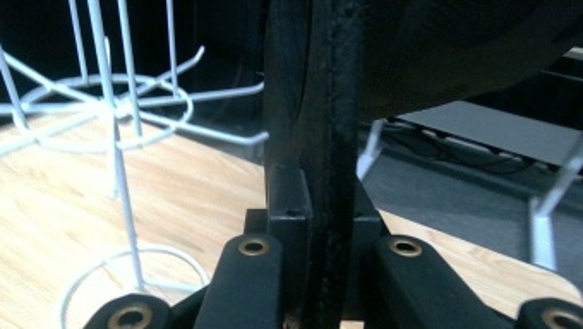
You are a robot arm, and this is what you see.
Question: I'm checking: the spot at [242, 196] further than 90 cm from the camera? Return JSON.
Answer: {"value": false}

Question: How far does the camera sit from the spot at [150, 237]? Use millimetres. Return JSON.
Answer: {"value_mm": 411}

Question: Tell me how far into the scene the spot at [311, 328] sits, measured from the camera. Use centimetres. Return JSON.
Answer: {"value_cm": 7.7}

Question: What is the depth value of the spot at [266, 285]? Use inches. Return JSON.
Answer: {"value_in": 2.5}

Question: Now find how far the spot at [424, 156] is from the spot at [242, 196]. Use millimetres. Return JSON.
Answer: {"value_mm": 1683}

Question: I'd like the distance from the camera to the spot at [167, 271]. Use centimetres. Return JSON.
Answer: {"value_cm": 37.4}

